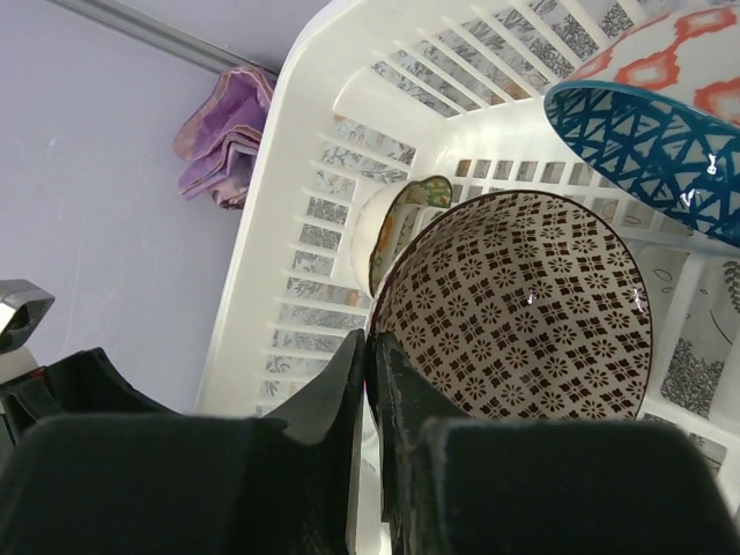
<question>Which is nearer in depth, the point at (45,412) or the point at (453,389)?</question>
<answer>point at (453,389)</answer>
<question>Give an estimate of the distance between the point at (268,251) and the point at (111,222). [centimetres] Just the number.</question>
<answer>49.0</answer>
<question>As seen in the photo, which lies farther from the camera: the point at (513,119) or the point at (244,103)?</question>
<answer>point at (244,103)</answer>
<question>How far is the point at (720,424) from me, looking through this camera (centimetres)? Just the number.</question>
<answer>19.1</answer>
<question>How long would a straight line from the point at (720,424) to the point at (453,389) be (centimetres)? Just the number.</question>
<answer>11.7</answer>
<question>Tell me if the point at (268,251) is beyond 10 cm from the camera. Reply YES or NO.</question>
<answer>YES</answer>
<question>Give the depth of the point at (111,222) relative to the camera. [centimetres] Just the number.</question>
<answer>66.1</answer>
